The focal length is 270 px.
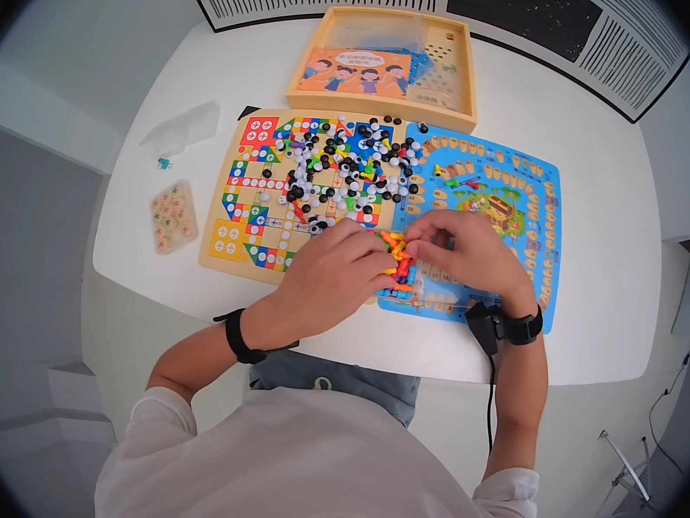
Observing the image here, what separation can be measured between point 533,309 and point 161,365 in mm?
465

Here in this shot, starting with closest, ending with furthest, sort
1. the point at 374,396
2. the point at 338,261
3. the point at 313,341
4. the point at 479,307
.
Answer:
the point at 338,261, the point at 479,307, the point at 313,341, the point at 374,396

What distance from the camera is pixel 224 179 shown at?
390 millimetres

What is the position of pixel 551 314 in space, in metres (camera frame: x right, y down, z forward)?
(0.325, 0.086, 0.317)

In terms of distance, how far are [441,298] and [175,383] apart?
1.236 feet

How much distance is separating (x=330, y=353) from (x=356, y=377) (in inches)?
6.27

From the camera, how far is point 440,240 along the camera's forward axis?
318mm

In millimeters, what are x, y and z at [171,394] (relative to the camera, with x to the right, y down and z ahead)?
(-204, 159, 232)

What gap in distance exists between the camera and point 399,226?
1.168ft

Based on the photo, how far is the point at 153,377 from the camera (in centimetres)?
26.1

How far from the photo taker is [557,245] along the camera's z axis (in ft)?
1.077

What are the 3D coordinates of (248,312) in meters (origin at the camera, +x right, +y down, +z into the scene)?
(-0.106, 0.059, 0.276)

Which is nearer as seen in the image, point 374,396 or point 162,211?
point 162,211

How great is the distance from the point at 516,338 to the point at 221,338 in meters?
0.353

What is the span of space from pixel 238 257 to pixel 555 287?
49.9 cm

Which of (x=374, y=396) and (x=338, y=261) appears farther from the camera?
(x=374, y=396)

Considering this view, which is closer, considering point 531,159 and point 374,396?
point 531,159

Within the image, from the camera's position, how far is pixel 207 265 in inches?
14.93

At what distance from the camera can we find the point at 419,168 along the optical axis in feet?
1.180

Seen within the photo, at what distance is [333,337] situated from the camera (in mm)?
349

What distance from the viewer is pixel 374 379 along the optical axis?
484 millimetres

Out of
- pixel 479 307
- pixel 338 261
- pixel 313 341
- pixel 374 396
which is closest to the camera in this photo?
pixel 338 261

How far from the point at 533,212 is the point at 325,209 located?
0.328m
